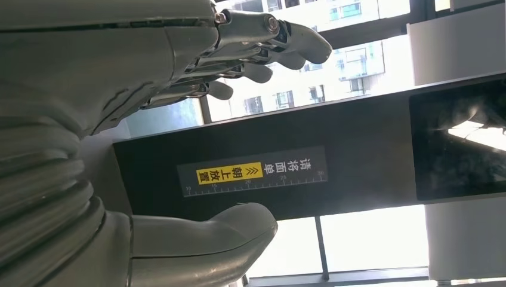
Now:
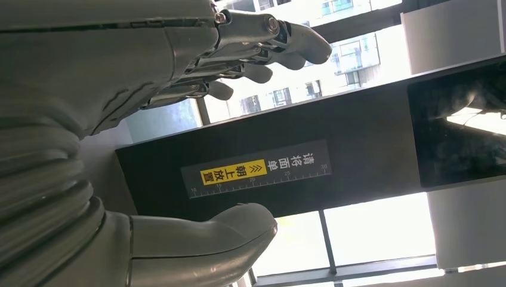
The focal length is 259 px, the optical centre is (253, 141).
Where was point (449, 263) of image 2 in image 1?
[441, 275]
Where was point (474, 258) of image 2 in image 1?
[468, 273]
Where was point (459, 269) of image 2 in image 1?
[452, 283]
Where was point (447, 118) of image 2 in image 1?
[448, 131]
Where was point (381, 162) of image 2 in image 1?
[378, 172]
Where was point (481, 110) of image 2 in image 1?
[483, 124]
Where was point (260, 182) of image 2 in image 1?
[255, 185]
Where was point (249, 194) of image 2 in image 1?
[244, 196]
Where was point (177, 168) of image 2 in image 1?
[173, 165]
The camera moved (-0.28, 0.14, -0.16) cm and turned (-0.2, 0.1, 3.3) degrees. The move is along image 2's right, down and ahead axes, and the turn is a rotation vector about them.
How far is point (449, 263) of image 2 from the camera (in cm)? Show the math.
In image 1: (441, 275)
Lens distortion: small
Without the rotation = (441, 275) rotated by (0.2, -0.1, -3.3) degrees = (447, 263)
Shift in x = 447 − 449 = -2 px, too small to triangulate
Depth ≈ 123.3 cm
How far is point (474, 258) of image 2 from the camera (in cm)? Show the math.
In image 1: (468, 273)
Lens distortion: small
Without the rotation = (468, 273) rotated by (0.2, -0.1, -3.3) degrees = (474, 259)
Shift in y = 259 − 258 = 1 px, too small to triangulate
Depth ≈ 120.4 cm
